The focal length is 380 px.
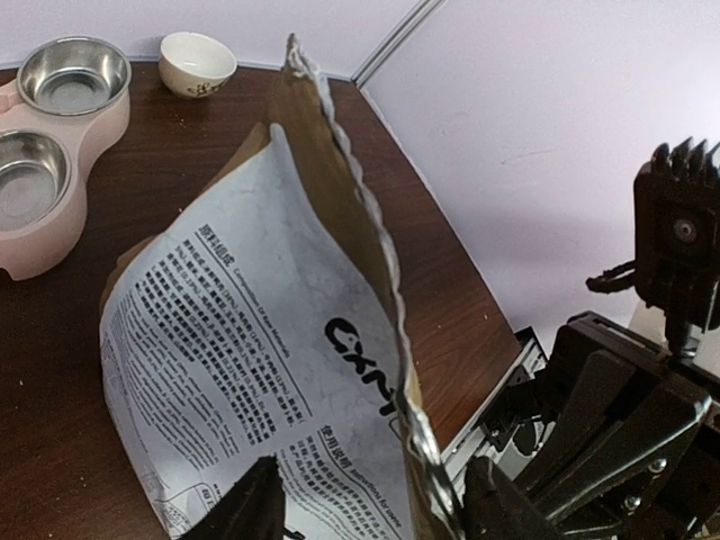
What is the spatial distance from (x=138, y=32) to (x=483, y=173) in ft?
2.239

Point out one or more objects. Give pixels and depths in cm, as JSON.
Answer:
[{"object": "small white cup", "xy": [197, 62], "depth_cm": 46.3}, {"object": "pink double-bowl feeder", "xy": [56, 191], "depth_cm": 27.4}]

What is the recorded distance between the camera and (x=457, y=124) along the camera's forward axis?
2.438ft

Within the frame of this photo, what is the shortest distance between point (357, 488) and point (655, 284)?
0.137 meters

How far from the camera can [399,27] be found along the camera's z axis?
0.727m

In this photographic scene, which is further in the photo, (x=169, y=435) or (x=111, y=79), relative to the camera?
(x=111, y=79)

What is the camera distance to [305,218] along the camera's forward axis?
13.9 cm

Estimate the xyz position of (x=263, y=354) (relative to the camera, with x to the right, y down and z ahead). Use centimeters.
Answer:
(-4.5, 3.1, 15.3)

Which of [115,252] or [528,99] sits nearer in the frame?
[115,252]

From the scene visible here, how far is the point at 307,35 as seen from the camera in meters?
0.625

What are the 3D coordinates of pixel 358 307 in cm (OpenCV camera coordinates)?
(-0.4, 0.9, 13.3)

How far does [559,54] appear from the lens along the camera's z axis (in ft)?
1.865

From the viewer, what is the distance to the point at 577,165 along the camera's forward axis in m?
0.614

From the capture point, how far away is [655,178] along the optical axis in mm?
81

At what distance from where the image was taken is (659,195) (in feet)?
0.268

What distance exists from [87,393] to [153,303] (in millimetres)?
188

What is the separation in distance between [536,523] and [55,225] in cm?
37.6

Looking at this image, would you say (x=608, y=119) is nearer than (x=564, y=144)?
Yes
